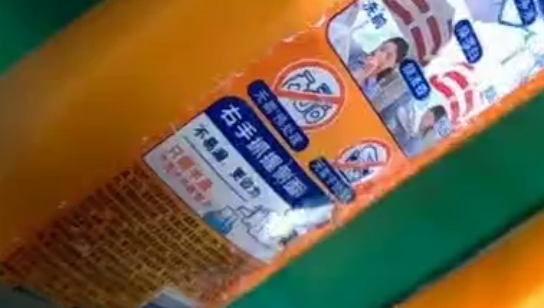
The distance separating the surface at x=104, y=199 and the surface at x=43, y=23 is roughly 7 cm.
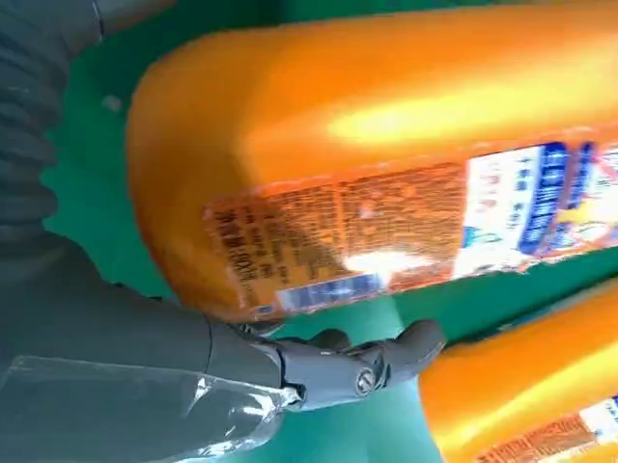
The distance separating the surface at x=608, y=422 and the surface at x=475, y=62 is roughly 23 cm.
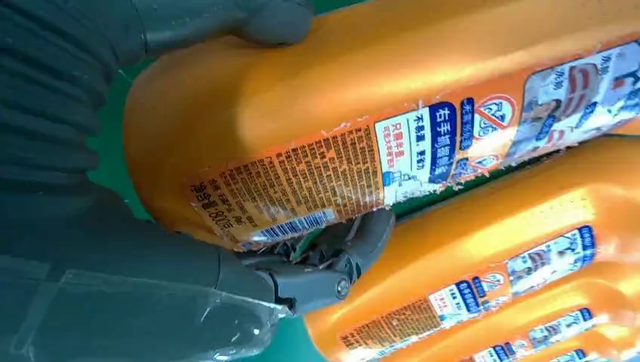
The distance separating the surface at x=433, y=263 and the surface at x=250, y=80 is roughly 13 cm.
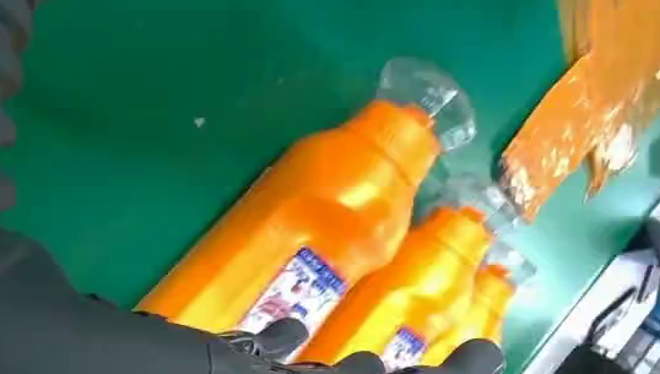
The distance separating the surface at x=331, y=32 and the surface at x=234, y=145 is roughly 8 cm.
